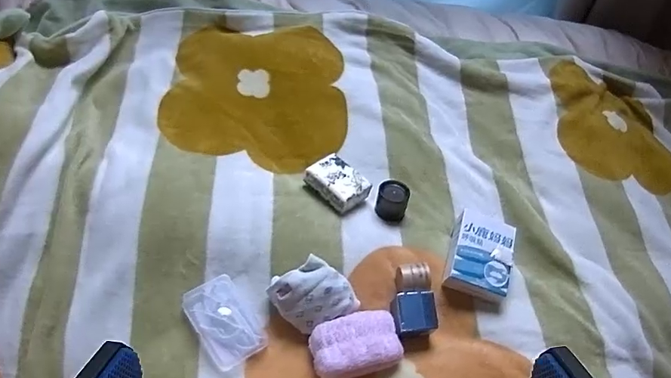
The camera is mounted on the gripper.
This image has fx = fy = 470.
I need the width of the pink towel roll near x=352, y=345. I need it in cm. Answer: 7.8cm
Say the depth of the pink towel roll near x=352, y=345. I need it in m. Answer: 0.399m
